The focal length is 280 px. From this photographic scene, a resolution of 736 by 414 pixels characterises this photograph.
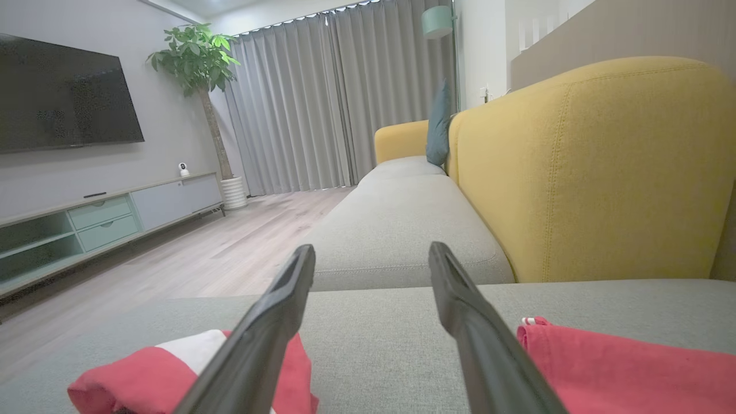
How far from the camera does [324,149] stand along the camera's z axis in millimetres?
3762

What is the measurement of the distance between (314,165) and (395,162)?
1755 mm

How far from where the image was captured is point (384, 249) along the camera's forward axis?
0.654m

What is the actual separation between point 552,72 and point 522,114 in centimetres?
73.8

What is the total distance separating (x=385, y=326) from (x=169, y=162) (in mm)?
3283

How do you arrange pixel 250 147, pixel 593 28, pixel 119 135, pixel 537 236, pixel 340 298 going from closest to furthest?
pixel 340 298, pixel 537 236, pixel 593 28, pixel 119 135, pixel 250 147

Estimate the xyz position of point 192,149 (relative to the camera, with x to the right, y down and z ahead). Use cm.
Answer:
(-194.7, -89.2, 310.7)

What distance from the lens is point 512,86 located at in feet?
5.022

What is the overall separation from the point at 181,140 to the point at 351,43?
7.247ft

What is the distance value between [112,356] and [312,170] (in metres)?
3.668

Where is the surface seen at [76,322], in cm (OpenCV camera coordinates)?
(-137.4, 43.3, 126.8)

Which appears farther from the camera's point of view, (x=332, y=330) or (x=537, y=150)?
(x=537, y=150)

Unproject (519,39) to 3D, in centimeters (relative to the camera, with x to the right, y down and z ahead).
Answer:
(79.1, -99.9, 145.3)

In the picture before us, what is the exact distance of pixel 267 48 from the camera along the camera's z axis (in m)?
3.483

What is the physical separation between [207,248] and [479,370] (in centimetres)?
232.3

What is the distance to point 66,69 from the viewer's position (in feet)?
6.239

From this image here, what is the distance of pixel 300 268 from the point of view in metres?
0.094

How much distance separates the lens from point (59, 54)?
1.855 m

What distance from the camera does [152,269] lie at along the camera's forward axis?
1.801 m

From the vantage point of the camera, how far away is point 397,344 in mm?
312

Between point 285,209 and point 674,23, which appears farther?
point 285,209

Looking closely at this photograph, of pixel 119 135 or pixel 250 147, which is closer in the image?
pixel 119 135

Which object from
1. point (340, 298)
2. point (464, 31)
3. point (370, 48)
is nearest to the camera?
point (340, 298)
